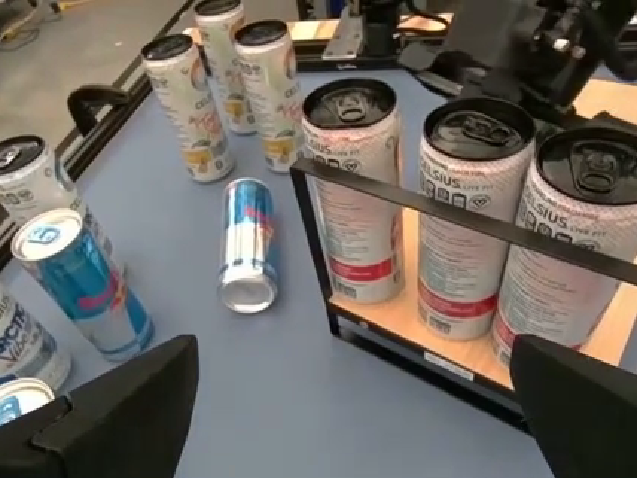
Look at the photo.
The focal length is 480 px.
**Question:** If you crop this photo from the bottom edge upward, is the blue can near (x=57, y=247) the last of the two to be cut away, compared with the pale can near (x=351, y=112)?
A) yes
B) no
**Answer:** B)

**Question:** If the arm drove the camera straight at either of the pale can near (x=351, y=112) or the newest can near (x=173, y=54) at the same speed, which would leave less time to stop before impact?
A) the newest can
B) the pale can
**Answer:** B)

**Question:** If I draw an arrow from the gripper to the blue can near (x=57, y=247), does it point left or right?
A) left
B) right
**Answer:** A)

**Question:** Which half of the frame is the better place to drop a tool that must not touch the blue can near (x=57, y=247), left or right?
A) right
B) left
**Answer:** A)

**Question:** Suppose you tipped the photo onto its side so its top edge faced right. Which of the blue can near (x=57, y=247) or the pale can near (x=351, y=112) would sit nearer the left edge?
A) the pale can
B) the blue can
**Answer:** B)

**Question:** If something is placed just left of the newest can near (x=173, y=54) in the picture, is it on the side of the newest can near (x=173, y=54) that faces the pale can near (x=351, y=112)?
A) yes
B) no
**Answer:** B)

